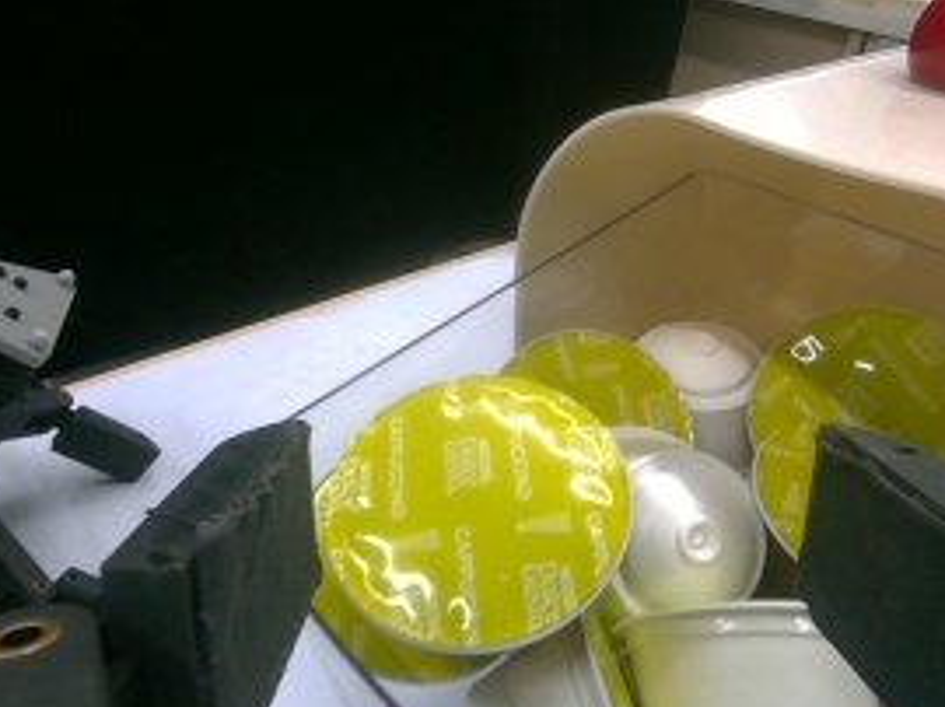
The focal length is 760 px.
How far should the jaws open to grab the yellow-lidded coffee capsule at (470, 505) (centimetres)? Best guess: 5.3 centimetres.
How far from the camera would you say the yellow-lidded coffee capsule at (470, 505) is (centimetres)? 13.2 centimetres or so.
